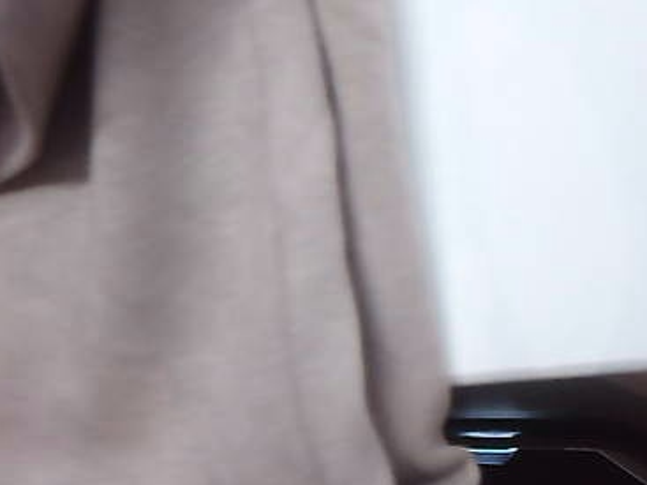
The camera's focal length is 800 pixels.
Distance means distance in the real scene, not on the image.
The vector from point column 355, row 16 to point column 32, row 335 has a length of 8.4 centimeters.
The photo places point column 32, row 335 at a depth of 15.3 centimeters.
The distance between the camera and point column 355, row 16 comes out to 11.5 centimeters.
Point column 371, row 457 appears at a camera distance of 11.2 centimeters.
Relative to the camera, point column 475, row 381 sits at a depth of 11.2 centimeters.
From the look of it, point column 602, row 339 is 10.2 centimeters from the camera.
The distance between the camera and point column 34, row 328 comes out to 15.3 centimeters.
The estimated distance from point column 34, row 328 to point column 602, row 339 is 10.2 centimeters.
